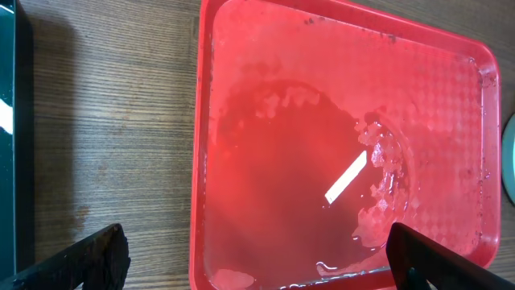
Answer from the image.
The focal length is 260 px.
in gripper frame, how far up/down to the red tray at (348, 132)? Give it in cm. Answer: down 3.7 cm
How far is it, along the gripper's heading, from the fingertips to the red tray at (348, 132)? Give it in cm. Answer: 18.5 cm
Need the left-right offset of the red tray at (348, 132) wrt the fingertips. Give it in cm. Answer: right 9.6 cm
